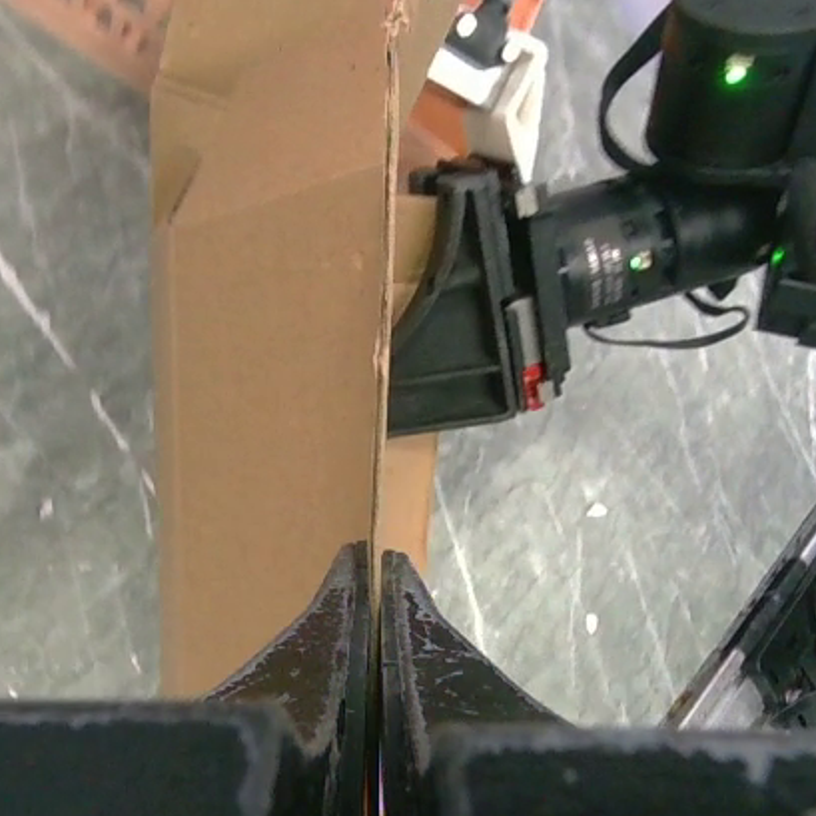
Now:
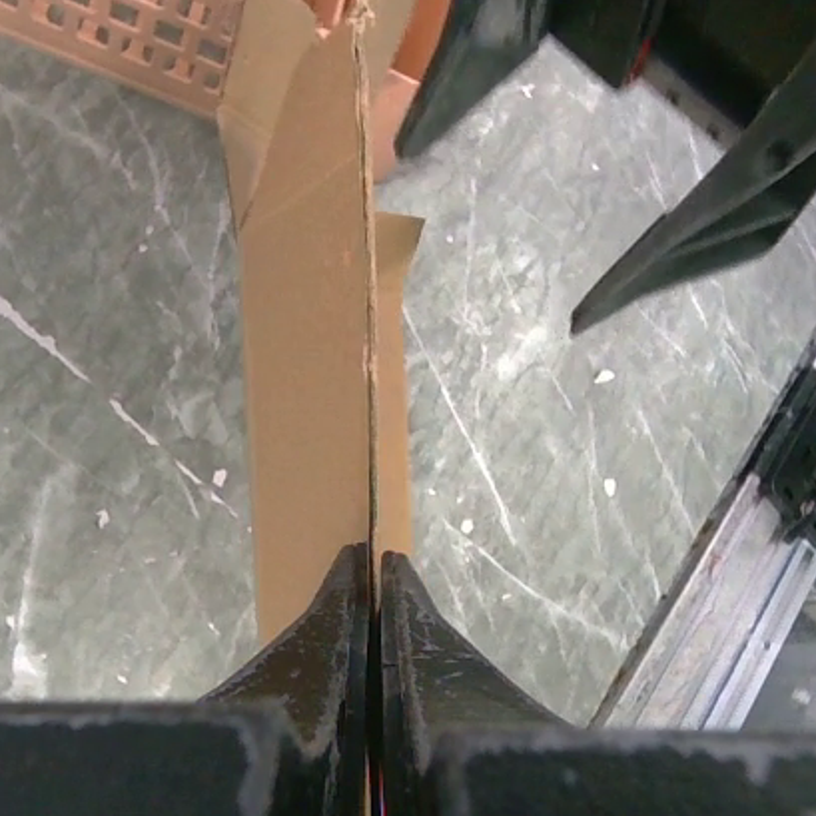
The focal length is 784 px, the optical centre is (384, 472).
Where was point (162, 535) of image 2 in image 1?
[106, 544]
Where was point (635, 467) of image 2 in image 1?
[619, 610]
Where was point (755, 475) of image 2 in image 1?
[739, 651]
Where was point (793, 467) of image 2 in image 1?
[778, 651]
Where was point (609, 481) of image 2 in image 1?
[591, 617]
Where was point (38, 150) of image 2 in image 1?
[89, 154]
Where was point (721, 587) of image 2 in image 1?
hidden
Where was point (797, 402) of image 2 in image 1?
[784, 587]
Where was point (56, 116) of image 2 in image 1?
[115, 132]
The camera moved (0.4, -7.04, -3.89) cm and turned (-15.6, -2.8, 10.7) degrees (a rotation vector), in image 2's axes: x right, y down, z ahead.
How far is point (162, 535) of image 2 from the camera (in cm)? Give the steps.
In image 1: (106, 544)
Lens distortion: small
Corrected for the turn = (106, 544) rotated by (15.6, 2.8, -10.7) degrees = (146, 377)
Disparity in y = 377 - 535 = -158 px
Pixels from centre = 377 - 472 = -95 px
Depth = (focal length · move down - pixels from centre · move ahead) / disparity = (784 · (-7.04) - (-95) · (-3.89)) / (-158) = (-5519.36 - 369.55) / (-158) = -5888.91 / (-158) = 37.3 cm
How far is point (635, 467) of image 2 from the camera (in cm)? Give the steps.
In image 1: (619, 610)
Lens distortion: small
Corrected for the turn = (619, 610) rotated by (15.6, 2.8, -10.7) degrees = (663, 346)
Disparity in y = 346 - 467 = -121 px
Pixels from centre = 346 - 472 = -126 px
Depth = (focal length · move down - pixels from centre · move ahead) / disparity = (784 · (-7.04) - (-126) · (-3.89)) / (-121) = (-5519.36 - 490.14) / (-121) = -6009.5 / (-121) = 49.7 cm
